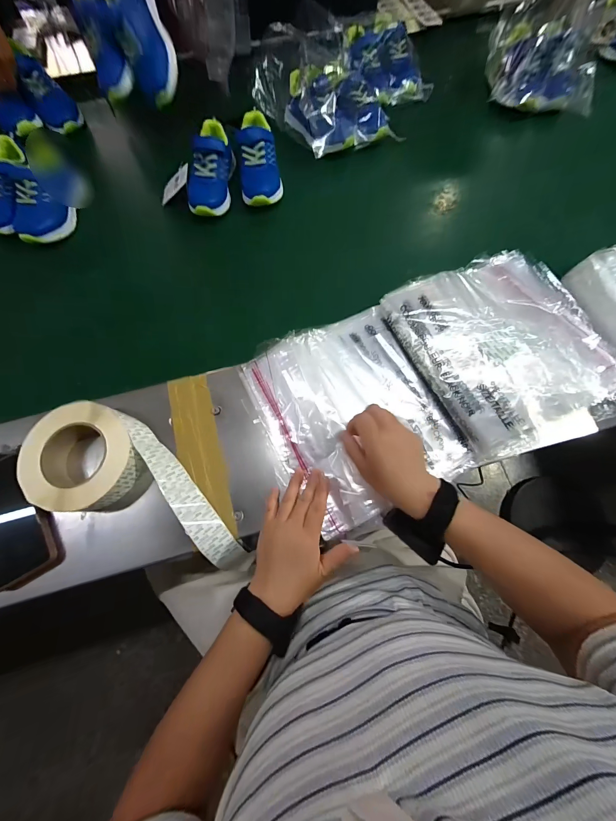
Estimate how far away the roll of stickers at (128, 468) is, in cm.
39.3
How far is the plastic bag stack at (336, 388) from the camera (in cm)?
42.2
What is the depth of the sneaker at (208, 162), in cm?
55.6
